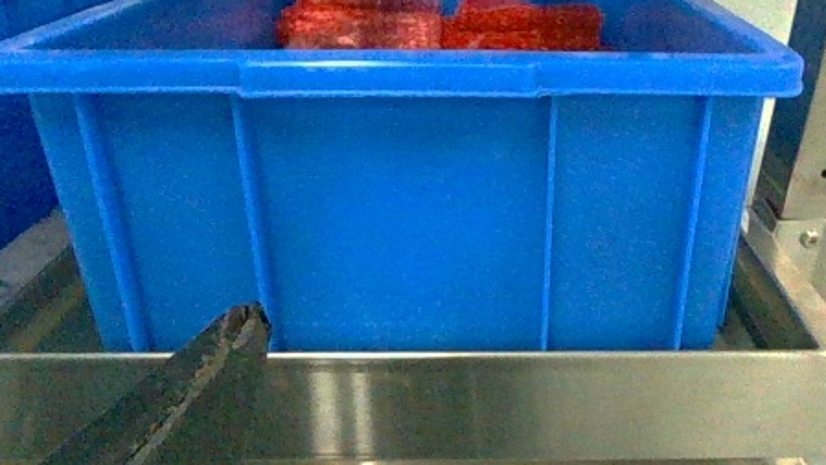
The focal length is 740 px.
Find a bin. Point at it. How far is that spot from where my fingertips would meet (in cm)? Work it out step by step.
Where the fingertips would meet: at (559, 336), depth ≈ 10.1 cm
Bin: at (389, 190), depth ≈ 32.9 cm
Ahead = object depth − fingertip depth = 32.9 − 10.1 = 22.8 cm
Right of the fingertips ≈ -5.5 cm
Down from the fingertips ≈ -1.4 cm
Distance = √(ahead² + right² + down²) = √(22.8² + (-5.5)² + (-1.4)²) = 23.5 cm
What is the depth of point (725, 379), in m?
0.364
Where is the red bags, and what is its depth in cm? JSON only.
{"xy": [435, 15], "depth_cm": 67.0}
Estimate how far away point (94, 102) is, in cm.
31.0
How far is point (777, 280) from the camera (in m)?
0.421
